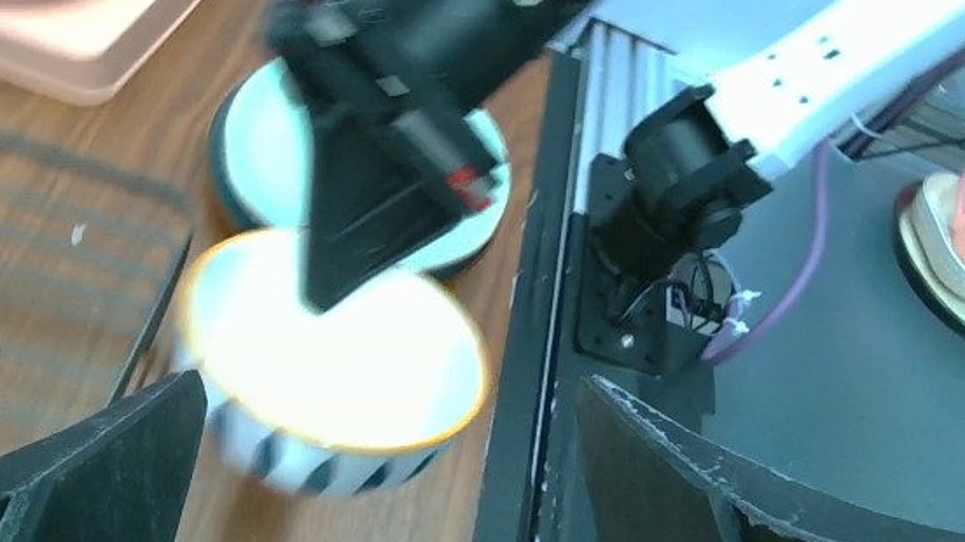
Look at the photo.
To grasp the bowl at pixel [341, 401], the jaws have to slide left.
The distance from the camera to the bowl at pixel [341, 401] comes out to 27.6 centimetres.
